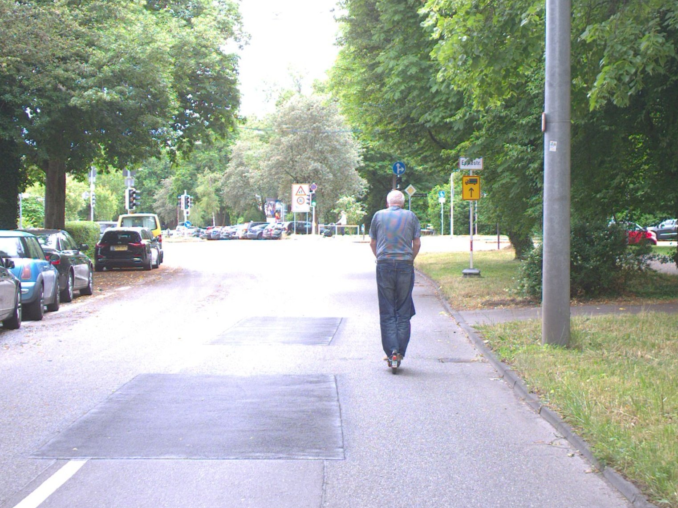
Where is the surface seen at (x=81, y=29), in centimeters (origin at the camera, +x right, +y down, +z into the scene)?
(-548, -474, 3241)

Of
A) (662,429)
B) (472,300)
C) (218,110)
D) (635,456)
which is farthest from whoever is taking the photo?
(218,110)

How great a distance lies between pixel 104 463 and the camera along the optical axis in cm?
985

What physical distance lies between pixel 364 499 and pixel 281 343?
11.3 metres

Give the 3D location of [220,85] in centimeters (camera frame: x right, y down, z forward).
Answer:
(-363, -511, 4659)

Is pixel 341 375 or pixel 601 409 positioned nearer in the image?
pixel 601 409

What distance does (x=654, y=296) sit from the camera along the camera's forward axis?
27645 millimetres

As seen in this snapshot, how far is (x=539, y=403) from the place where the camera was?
1310 cm

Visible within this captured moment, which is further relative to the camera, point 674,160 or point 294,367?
point 674,160

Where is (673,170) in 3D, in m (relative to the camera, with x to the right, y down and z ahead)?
(6.01, -1.49, 27.39)

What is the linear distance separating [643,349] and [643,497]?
837cm

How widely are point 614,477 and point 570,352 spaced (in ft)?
22.3

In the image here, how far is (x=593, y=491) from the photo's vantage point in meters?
8.85

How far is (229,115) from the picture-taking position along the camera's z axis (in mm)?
49681

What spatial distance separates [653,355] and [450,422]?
4845 millimetres

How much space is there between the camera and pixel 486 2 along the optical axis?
22429 millimetres

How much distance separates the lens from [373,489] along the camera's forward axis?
29.2 feet

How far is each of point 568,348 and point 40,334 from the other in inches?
320

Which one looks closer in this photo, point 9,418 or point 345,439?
point 345,439

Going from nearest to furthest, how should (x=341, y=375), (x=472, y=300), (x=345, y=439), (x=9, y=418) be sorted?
1. (x=345, y=439)
2. (x=9, y=418)
3. (x=341, y=375)
4. (x=472, y=300)

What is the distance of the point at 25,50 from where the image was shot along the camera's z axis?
30.1 metres

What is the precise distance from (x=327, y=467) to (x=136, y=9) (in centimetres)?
3135

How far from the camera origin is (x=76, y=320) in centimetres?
2397
